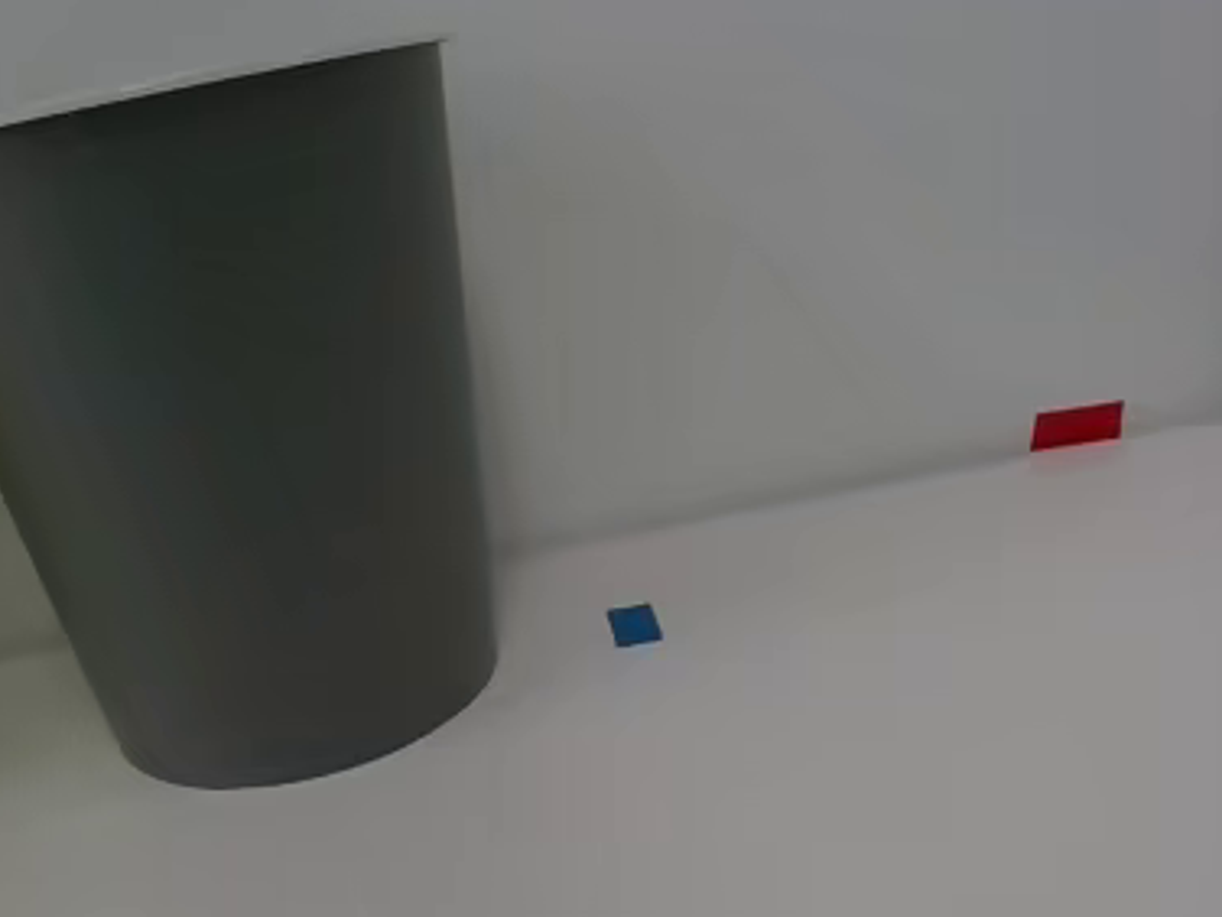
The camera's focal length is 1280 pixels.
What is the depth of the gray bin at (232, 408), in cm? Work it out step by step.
Actual size ≈ 22.6 cm
Edges: (142, 94), (279, 780)
Apparent size = √((279 - 142)² + (780 - 94)²) = 700 px
Depth = focal length × actual size / apparent size = 1280 × 22.6 / 700 = 41.3 cm
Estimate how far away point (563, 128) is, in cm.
54.0
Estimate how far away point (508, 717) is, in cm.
46.8
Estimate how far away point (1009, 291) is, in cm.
58.7
